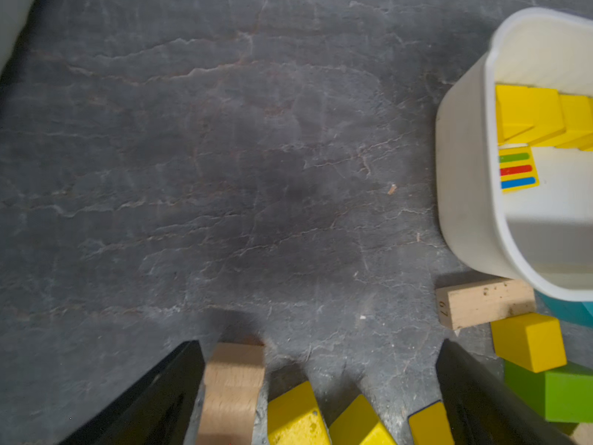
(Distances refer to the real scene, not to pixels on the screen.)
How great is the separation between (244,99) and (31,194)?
132 millimetres

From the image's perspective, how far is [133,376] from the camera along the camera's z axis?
0.492 feet

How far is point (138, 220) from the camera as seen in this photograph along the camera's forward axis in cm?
15.8

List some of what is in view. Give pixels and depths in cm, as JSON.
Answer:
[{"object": "white tray", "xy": [466, 192], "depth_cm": 14.5}, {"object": "tan block", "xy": [234, 385], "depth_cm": 13.1}]

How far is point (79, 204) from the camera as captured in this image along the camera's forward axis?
0.508 ft

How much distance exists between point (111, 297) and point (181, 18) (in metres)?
0.174

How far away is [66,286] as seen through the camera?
5.91 inches

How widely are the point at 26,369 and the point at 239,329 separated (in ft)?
0.352

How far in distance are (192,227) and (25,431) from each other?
12.3 cm

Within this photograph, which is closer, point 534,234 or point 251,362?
point 251,362

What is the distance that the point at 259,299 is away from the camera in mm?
162

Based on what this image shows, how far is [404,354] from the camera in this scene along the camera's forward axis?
0.171 m

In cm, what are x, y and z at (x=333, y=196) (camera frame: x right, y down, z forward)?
(2.7, -1.8, 17.5)

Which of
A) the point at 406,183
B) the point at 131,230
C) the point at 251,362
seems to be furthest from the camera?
the point at 406,183

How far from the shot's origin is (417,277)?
0.582 feet

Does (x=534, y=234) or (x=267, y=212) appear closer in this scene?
(x=267, y=212)

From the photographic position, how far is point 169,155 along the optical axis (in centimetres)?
16.4

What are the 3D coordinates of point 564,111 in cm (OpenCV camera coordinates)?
(20.7, -8.0, 17.2)
